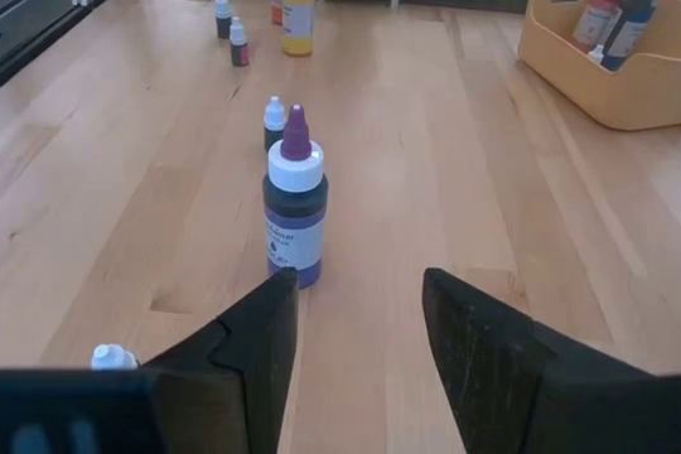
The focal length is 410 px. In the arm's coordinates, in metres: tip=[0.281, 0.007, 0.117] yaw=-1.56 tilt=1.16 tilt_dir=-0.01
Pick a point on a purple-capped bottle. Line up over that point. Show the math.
Purple-capped bottle: pixel (294, 182)
Spot straight below the gripper: (332, 447)
Error right in the image ≈ -0.023 m
Error up in the image ≈ 0.089 m
Image right, in the arm's axes = (cos(yaw), sin(yaw)) = (cos(-1.56), sin(-1.56)) = (0.011, -1.000)
Image up, in the arm's axes = (-sin(yaw), cos(yaw)) = (1.000, 0.011)
Move = error right × image right + error up × image up = -0.023 × (0.011, -1.000) + 0.089 × (1.000, 0.011) = (0.089, 0.024) m
New position = tip + move = (0.281, 0.007) + (0.089, 0.024) = (0.370, 0.031) m
Length of the move = √(0.089² + 0.024²) = 0.092 m
Already lined up (within 0.02 m)? 0.092 ≥ 0.02, so no
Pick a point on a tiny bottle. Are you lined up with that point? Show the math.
Tiny bottle: pixel (238, 42)
Spot straight below the gripper: (332, 447)
Error right in the image ≈ -0.097 m
Error up in the image ≈ 0.370 m
Image right, in the arm's axes = (cos(yaw), sin(yaw)) = (cos(-1.56), sin(-1.56)) = (0.011, -1.000)
Image up, in the arm's axes = (-sin(yaw), cos(yaw)) = (1.000, 0.011)
Move = error right × image right + error up × image up = -0.097 × (0.011, -1.000) + 0.370 × (1.000, 0.011) = (0.369, 0.101) m
New position = tip + move = (0.281, 0.007) + (0.369, 0.101) = (0.650, 0.108) m
Length of the move = √(0.369² + 0.101²) = 0.383 m
Lined up (within 0.02 m)? 0.383 ≥ 0.02, so no
